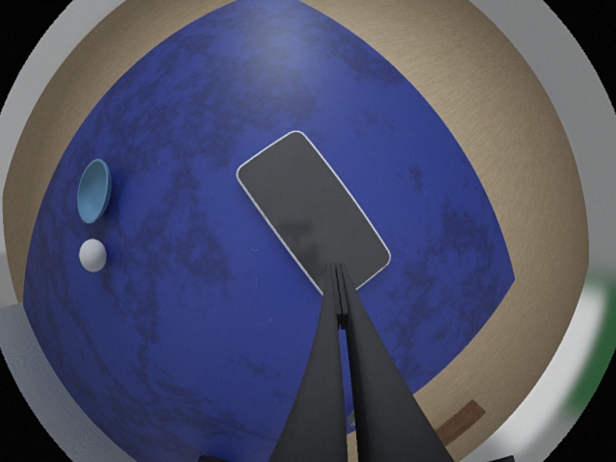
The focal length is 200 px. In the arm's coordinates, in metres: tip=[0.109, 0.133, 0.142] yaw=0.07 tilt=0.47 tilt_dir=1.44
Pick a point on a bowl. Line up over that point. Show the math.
Bowl: pixel (94, 191)
Where the gripper would land: (320, 255)
Gap right in the image ~ -0.294 m
Gap up in the image ~ 0.085 m
Image right, in the arm's axes = (cos(yaw), sin(yaw)) = (cos(0.07), sin(0.07)) = (0.998, 0.070)
Image up, in the arm's axes = (-sin(yaw), cos(yaw)) = (-0.070, 0.998)
Move = gap right * image right + gap up * image up = -0.294 * (0.998, 0.070) + 0.085 * (-0.070, 0.998) = (-0.299, 0.064) m
Goal = tip + move = (0.109, 0.133) + (-0.299, 0.064) = (-0.190, 0.197) m
Length of the move = sqrt((-0.299)**2 + 0.064**2) = 0.306 m
Lined up already (within 0.02 m)? 0.306 >= 0.02, so no
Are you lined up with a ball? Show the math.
Ball: pixel (92, 255)
Where the gripper would land: (320, 255)
Gap right in the image ~ -0.257 m
Gap up in the image ~ 0.002 m
Image right, in the arm's axes = (cos(yaw), sin(yaw)) = (cos(0.07), sin(0.07)) = (0.998, 0.070)
Image up, in the arm's axes = (-sin(yaw), cos(yaw)) = (-0.070, 0.998)
Move = gap right * image right + gap up * image up = -0.257 * (0.998, 0.070) + 0.002 * (-0.070, 0.998) = (-0.257, -0.016) m
Goal = tip + move = (0.109, 0.133) + (-0.257, -0.016) = (-0.148, 0.117) m
Length of the move = sqrt((-0.257)**2 + (-0.016)**2) = 0.257 m
Lined up (within 0.02 m)? 0.257 >= 0.02, so no
